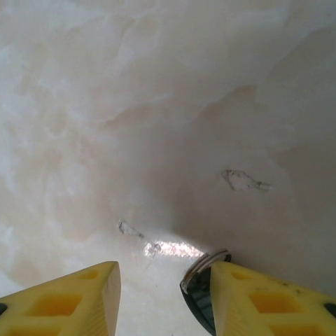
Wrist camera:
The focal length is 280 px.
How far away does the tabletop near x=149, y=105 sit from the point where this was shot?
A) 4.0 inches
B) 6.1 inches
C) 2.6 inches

A

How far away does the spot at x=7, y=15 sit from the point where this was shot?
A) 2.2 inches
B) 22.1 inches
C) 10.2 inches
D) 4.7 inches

D

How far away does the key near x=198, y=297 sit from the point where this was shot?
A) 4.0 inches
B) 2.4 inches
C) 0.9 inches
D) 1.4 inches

A

